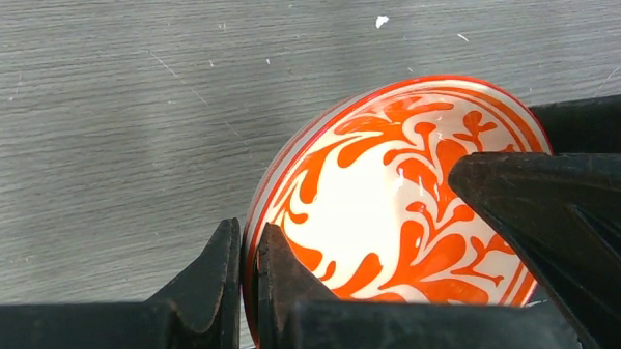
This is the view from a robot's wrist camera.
forward distance from the fingertips along the approach axis to the red-and-white patterned bowl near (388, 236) = 1.4 centimeters
the red-and-white patterned bowl left-right relation to gripper = right
